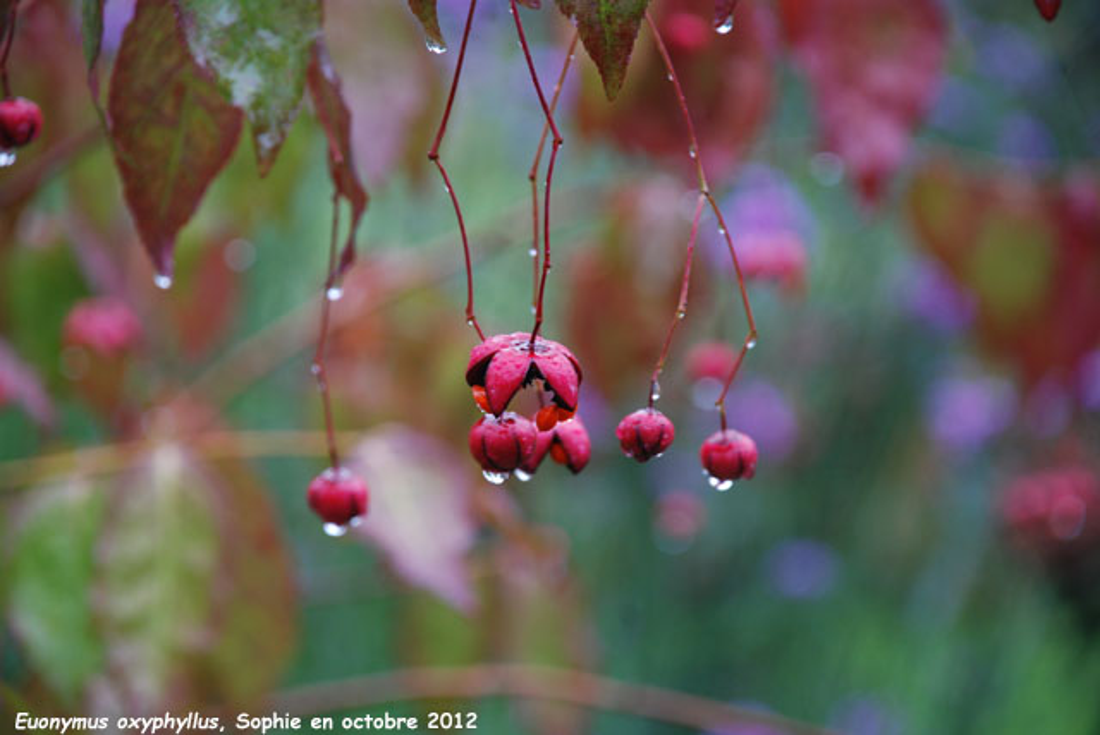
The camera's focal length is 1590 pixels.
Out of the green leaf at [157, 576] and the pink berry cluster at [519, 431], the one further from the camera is the green leaf.
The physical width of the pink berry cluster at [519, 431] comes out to 1.8cm.
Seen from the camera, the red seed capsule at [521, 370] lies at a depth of 24.8cm.
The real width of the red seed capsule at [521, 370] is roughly 1.8cm.
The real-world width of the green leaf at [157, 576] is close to 2.6cm.
